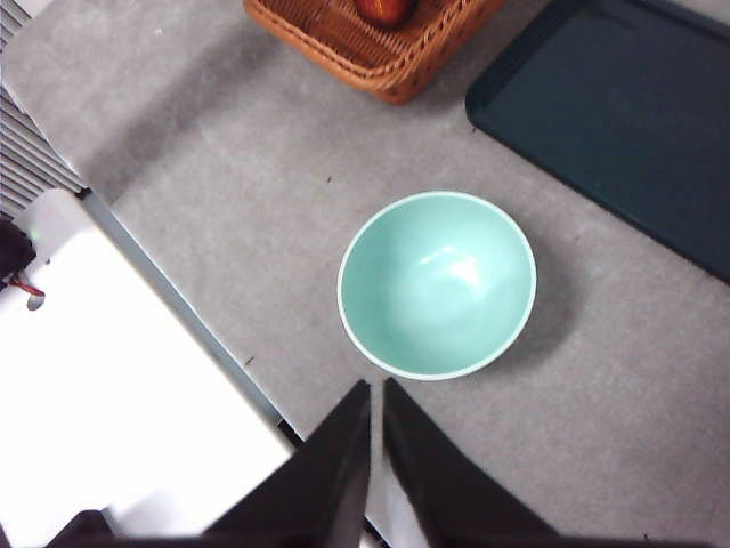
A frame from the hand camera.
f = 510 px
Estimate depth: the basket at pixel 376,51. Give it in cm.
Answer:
45.3 centimetres.
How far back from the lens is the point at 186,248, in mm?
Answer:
I'd say 440 millimetres.
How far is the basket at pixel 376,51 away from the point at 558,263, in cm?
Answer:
Roughly 24.7 centimetres.
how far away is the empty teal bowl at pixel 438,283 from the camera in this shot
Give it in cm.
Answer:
That's 36.3 centimetres.
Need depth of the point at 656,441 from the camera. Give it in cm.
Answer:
Looks like 29.3 centimetres.
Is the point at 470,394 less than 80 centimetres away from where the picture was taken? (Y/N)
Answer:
Y
